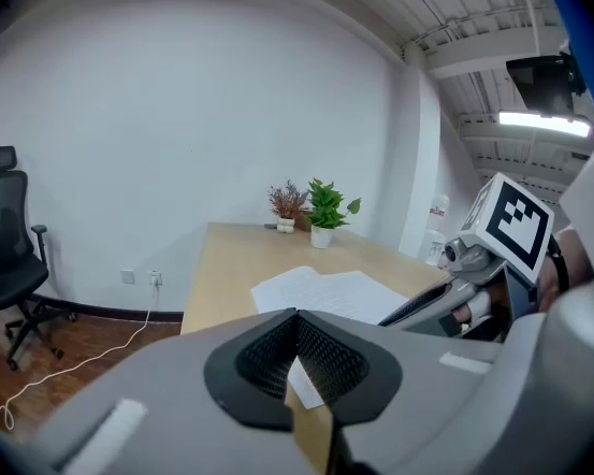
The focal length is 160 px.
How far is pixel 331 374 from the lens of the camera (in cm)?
6.8

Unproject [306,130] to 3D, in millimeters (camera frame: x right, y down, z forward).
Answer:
(68, -721, 968)

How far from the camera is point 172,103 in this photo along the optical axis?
1.932 feet

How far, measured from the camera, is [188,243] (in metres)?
0.862

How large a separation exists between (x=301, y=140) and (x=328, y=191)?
1.887 feet

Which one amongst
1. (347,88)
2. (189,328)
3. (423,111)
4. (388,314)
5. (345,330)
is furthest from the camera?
(423,111)

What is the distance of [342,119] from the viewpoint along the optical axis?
1050 millimetres

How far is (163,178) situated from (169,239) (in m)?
0.348

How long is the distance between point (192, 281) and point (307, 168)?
3.208ft

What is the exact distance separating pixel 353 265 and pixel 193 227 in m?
0.875

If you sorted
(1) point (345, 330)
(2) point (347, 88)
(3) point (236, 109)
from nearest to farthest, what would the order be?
(1) point (345, 330) < (3) point (236, 109) < (2) point (347, 88)

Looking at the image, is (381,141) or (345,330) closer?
(345,330)

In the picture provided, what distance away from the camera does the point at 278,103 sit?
837 millimetres

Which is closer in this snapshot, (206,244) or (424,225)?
(206,244)

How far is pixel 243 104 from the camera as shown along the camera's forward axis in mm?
759

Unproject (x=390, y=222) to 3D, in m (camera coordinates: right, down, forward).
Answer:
(0.918, -0.137, 1.466)

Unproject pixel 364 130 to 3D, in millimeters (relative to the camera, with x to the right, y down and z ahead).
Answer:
(579, -902, 1162)

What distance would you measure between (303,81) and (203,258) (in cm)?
124.5

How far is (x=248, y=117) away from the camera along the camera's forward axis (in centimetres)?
79.8

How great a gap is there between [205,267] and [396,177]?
1.705 meters

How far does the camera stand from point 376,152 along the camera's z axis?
1.279m

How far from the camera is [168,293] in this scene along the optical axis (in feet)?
2.867

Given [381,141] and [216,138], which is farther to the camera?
[381,141]
